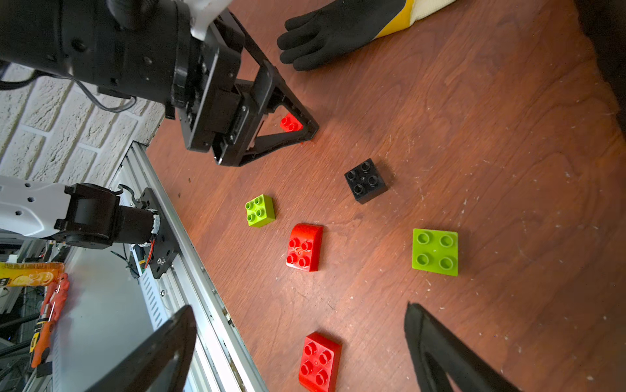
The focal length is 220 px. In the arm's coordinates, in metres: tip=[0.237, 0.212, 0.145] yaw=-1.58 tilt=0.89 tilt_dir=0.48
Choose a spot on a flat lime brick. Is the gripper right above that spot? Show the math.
Flat lime brick: at (435, 251)
Spot straight below the gripper: (375, 289)
Offset right in the image ~ 0.054 m
Offset up in the image ~ 0.031 m
Image right, in the arm's axes = (cos(yaw), sin(yaw)) = (cos(-1.58), sin(-1.58)) = (-0.009, -1.000)
Image up, in the arm's axes = (-sin(yaw), cos(yaw)) = (1.000, -0.009)
Move = offset right * image right + offset up * image up = 0.054 * (-0.009, -1.000) + 0.031 * (1.000, -0.009) = (0.031, -0.054) m
Goal = tip + move = (0.237, 0.212) + (0.031, -0.054) = (0.268, 0.158) m
Distance to move = sqrt(0.031**2 + (-0.054)**2) = 0.062 m
Lined up (within 0.02 m)? 0.062 >= 0.02, so no
